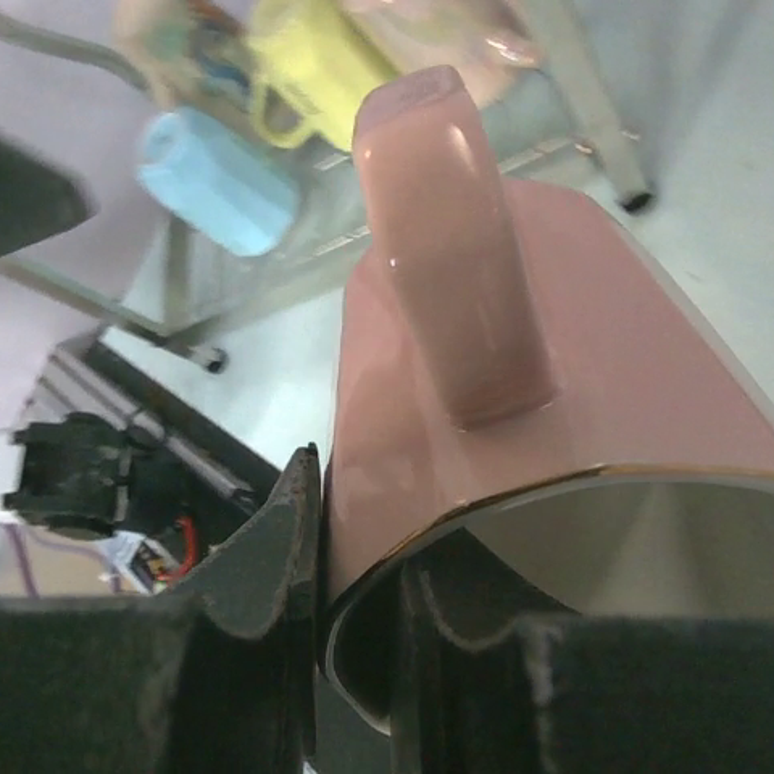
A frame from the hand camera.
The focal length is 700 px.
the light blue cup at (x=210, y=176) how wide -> around 7.5 cm
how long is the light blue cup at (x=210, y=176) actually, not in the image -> around 12.7 cm
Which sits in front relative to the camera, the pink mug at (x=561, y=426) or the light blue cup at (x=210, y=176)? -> the pink mug
